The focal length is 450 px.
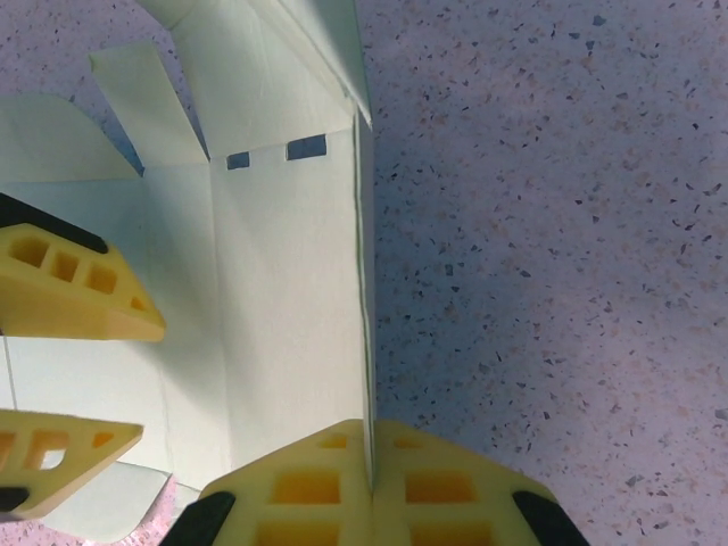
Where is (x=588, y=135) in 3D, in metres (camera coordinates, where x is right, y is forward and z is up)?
(0.082, 0.162, 0.052)

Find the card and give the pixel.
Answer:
(274, 296)

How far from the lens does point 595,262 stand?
0.160m

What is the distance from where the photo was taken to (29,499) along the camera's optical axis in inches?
4.75

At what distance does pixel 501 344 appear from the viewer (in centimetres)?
16.9

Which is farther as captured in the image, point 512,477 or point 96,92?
point 96,92

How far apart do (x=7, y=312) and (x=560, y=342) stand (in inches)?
7.77

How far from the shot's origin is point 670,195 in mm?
153

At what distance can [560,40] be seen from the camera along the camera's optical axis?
16.5 centimetres

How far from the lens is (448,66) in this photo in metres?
0.178

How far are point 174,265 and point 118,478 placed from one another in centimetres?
11.3

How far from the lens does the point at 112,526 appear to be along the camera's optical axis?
0.217m

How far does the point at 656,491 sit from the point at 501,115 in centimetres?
14.6

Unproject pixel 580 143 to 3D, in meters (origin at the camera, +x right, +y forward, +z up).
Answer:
(0.079, 0.162, 0.049)

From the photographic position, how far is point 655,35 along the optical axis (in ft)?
0.511

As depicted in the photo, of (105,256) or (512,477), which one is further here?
(105,256)

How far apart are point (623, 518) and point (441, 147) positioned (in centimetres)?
15.1
